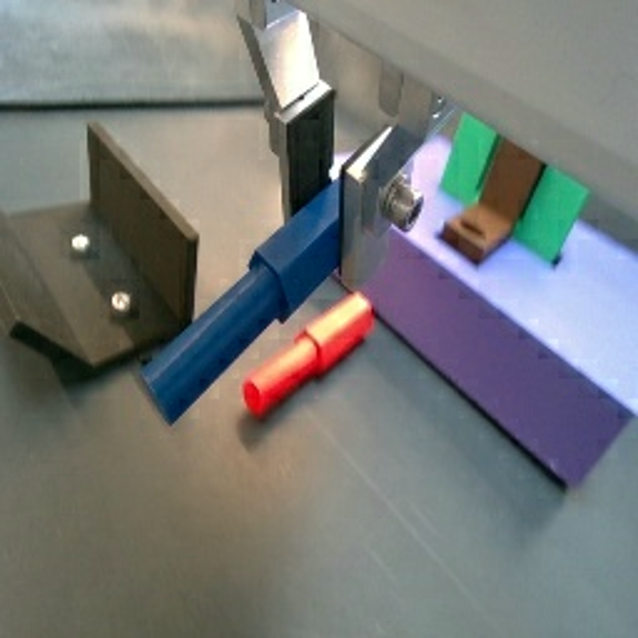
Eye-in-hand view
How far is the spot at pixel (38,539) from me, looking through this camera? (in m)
Maybe 0.141 metres.

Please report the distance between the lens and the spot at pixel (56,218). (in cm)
Roughly 25.1 centimetres.

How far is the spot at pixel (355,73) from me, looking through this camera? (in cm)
It's roughly 58.9 centimetres from the lens.

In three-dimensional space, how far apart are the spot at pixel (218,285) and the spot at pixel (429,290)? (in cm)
Best guess: 14.1 centimetres.

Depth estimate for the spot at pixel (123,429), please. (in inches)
Estimated at 7.0 inches.

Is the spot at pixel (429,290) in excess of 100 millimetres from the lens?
Yes.

